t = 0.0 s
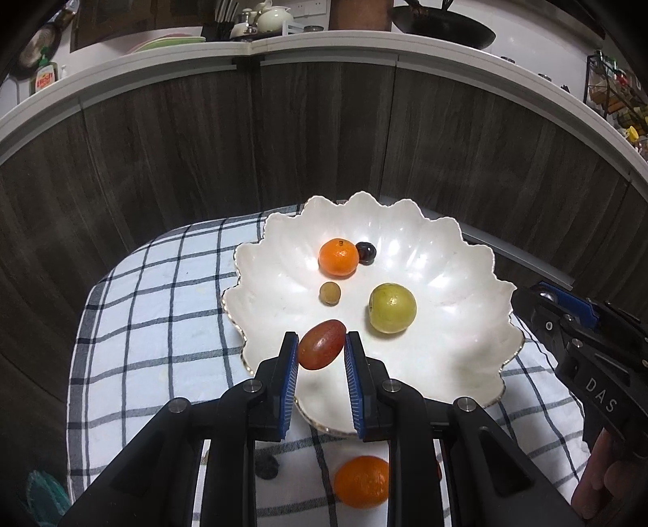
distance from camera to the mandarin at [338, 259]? 27.5 centimeters
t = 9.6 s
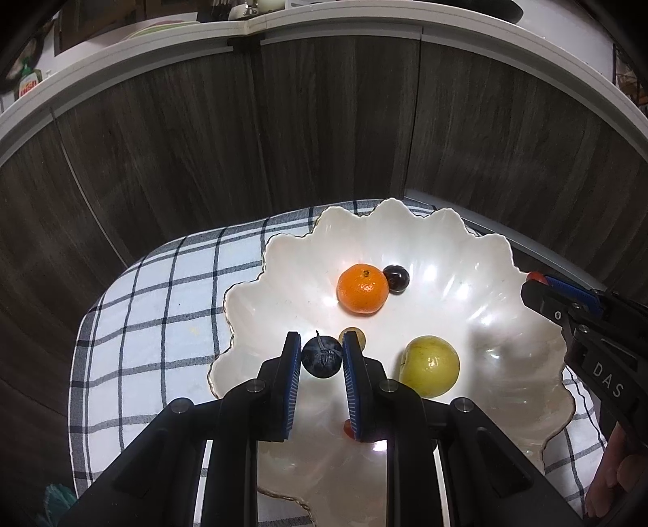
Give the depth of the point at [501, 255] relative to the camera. 20.0 centimeters
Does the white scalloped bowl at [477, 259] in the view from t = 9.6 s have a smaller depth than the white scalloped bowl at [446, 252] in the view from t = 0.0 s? yep
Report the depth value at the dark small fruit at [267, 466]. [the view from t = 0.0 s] 14.4 centimeters
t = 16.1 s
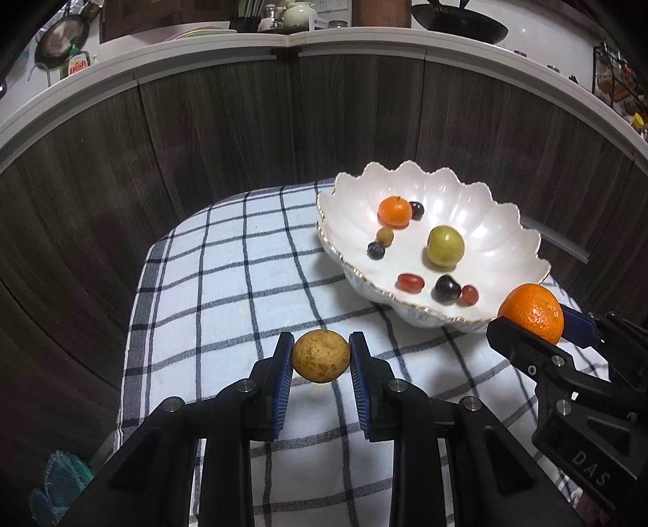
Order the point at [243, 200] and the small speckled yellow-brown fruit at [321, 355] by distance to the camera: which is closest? the small speckled yellow-brown fruit at [321, 355]
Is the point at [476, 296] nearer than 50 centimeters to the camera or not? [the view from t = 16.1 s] yep
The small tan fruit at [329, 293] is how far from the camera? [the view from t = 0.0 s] 25.5 centimeters
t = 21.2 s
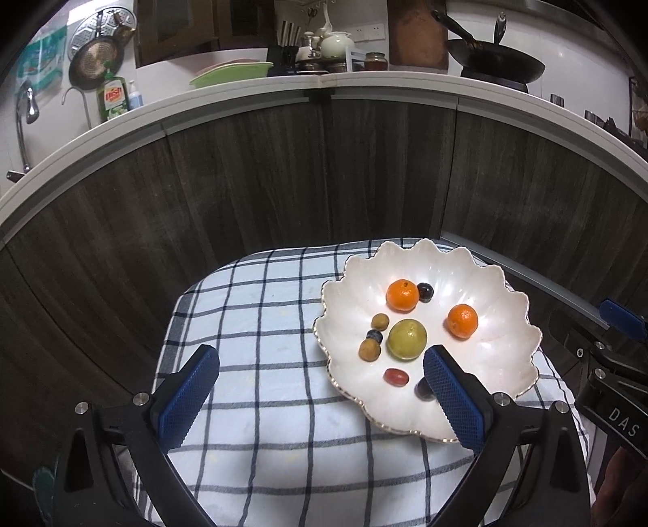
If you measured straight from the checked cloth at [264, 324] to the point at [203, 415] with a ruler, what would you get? 15.6 centimeters
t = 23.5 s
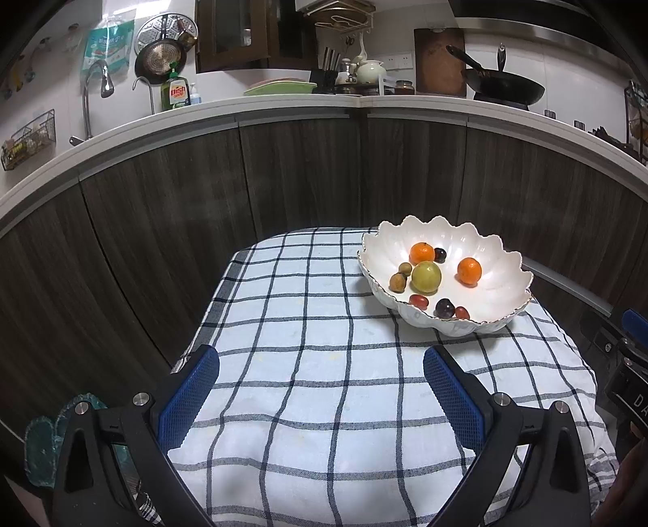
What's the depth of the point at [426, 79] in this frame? 85.3 centimeters
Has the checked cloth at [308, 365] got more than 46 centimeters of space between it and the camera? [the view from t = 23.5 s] nope
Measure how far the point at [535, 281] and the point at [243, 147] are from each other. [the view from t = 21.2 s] 77.0 centimeters
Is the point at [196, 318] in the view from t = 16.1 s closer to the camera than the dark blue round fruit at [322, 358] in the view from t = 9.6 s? nope
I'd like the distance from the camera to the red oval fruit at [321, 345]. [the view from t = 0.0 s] 11.1 centimeters
